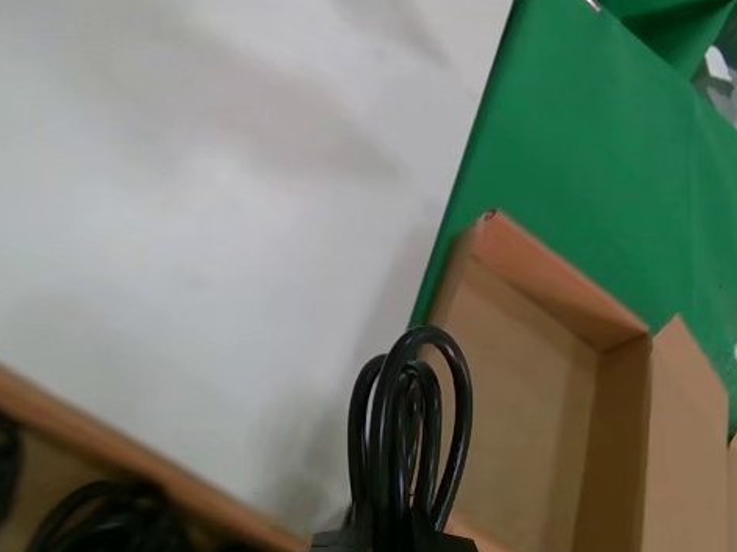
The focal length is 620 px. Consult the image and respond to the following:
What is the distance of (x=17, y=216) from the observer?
1.083 ft

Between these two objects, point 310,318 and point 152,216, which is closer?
point 152,216

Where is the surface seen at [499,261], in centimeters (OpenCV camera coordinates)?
(10.8, -1.1, 51.0)

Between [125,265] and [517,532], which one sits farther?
[517,532]

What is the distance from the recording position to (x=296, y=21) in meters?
0.52

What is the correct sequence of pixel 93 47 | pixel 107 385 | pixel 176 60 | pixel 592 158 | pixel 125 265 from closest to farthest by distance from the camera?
pixel 107 385, pixel 125 265, pixel 93 47, pixel 176 60, pixel 592 158

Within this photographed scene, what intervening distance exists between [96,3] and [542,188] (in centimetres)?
41.7

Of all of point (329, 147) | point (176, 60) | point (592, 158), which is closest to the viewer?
point (176, 60)

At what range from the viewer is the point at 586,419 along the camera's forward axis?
50.6cm

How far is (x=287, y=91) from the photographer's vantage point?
48.0 centimetres

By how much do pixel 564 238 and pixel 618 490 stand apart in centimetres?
24.5

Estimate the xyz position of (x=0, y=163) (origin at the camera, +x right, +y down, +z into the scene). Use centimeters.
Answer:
(-20.5, -6.3, 33.7)

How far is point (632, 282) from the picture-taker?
2.058 feet

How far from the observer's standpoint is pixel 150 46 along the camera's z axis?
42.8 cm

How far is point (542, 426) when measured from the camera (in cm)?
47.6

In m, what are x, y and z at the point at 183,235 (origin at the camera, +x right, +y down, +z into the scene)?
(-0.115, -0.025, 0.379)

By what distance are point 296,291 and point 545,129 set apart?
1.256 feet

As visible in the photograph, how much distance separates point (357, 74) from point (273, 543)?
0.39 m

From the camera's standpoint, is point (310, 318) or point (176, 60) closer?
point (310, 318)

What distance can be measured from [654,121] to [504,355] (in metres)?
0.49

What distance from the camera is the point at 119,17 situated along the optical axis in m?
0.42

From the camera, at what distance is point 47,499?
27.7 cm

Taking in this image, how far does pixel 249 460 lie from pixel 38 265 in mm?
157
